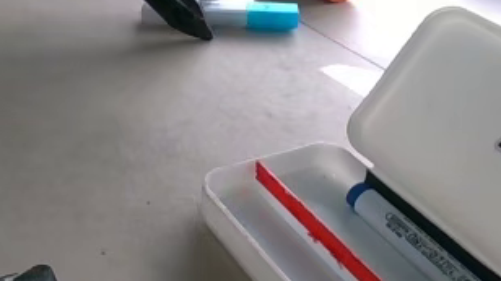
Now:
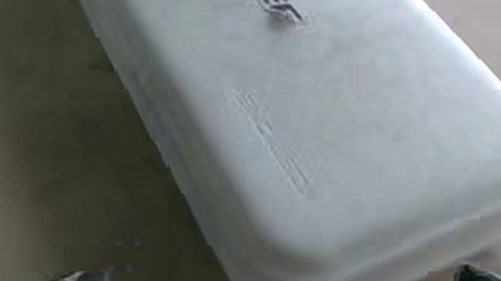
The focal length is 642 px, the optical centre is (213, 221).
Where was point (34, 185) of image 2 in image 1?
out of view
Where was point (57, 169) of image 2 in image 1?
out of view
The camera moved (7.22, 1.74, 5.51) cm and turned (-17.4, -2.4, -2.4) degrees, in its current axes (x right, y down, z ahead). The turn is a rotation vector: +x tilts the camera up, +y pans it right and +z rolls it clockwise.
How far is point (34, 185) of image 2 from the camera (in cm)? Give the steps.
Match in image 1: out of view, so can't triangulate
Estimated depth ~ 17.8 cm
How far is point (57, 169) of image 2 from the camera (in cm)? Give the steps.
Match in image 1: out of view, so can't triangulate
Estimated depth ~ 18.0 cm
